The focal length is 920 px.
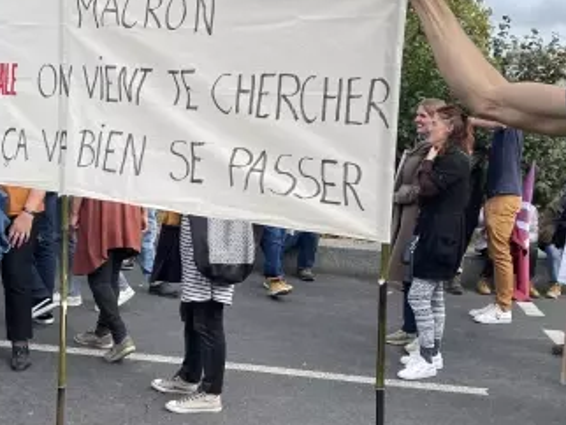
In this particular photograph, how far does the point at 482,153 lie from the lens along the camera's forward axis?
8.18 m

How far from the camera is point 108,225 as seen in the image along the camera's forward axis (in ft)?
19.2

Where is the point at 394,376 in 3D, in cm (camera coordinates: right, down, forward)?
(70, 103, 569)

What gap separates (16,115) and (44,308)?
12.5 ft

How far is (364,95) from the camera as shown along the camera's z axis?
7.87 ft

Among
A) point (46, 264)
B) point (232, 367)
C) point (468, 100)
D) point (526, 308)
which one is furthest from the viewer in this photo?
point (526, 308)

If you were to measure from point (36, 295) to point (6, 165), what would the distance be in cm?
370

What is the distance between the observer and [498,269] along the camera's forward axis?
7475mm

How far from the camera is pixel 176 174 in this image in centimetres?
278

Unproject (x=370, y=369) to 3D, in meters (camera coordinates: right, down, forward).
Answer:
(0.55, 1.00, 5.78)

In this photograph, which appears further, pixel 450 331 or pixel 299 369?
pixel 450 331

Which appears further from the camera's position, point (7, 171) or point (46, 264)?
point (46, 264)

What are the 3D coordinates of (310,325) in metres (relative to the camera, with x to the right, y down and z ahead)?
(0.21, 0.86, 6.89)

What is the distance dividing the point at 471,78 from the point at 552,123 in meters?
0.22

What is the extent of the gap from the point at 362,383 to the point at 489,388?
30.7 inches

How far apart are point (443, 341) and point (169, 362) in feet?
6.81

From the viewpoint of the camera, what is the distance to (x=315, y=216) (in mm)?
2490

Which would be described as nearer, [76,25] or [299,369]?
[76,25]

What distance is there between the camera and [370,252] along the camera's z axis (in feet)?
30.0

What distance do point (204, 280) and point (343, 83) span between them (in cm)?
247

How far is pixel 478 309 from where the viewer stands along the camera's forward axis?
7.74m

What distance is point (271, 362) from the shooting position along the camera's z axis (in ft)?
19.0

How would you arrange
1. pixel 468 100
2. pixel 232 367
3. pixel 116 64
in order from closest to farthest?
1. pixel 468 100
2. pixel 116 64
3. pixel 232 367
